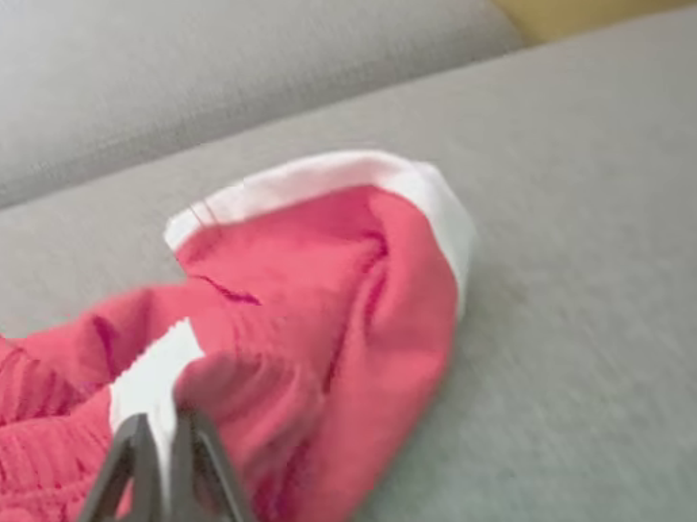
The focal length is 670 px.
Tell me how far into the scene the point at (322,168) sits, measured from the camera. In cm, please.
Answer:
approx. 20.3 centimetres
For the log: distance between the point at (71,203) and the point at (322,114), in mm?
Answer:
approx. 140 millimetres
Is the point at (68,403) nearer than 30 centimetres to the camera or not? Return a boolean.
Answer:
true
